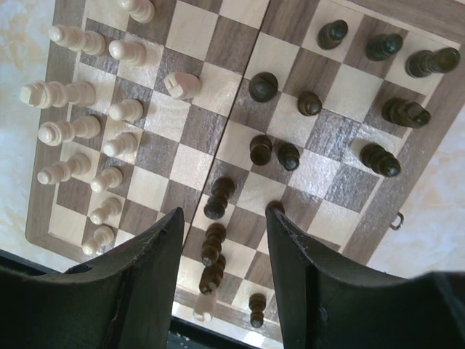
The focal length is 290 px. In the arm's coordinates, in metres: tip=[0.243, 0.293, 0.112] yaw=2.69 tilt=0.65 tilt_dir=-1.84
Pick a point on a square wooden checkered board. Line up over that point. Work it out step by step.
Square wooden checkered board: pixel (194, 139)
Where the gripper would land: (239, 181)
Offset right in the image ≈ -0.034 m
Offset up in the image ≈ 0.031 m
Image right, in the arm's axes = (cos(yaw), sin(yaw)) = (cos(2.69), sin(2.69)) = (-0.900, 0.436)
Image up, in the arm's axes = (-sin(yaw), cos(yaw)) = (-0.436, -0.900)
Move = offset right × image right + offset up × image up = -0.034 × (-0.900, 0.436) + 0.031 × (-0.436, -0.900) = (0.017, -0.043) m
Goal = tip + move = (0.243, 0.293) + (0.017, -0.043) = (0.260, 0.250) m
Distance to move = √(0.017² + (-0.043)²) = 0.046 m
Lined up before moving (within 0.02 m)? 0.046 ≥ 0.02, so no
